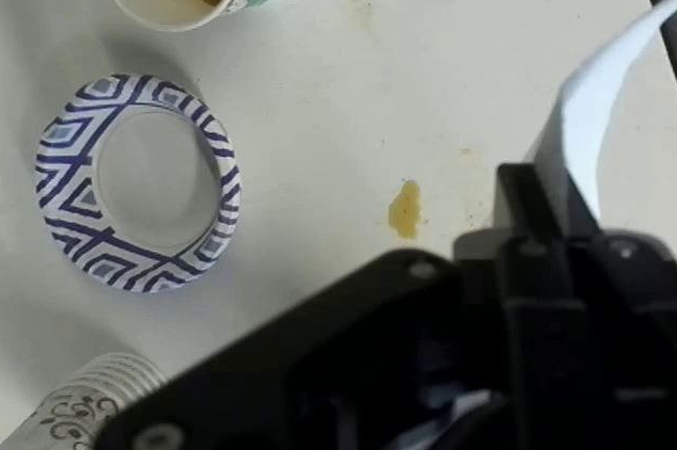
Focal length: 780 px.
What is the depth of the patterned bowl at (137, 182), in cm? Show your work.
Physical span ≈ 14.8 cm
Opposite edges: (88, 84), (187, 281)
Apparent span = √((187 − 88)² + (281 − 84)²) = 220 px
Depth = focal length × physical span / apparent span = 780 × 14.8 / 220 = 52.5 cm
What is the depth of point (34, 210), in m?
0.588
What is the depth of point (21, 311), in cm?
60.5
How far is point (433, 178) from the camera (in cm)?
52.3
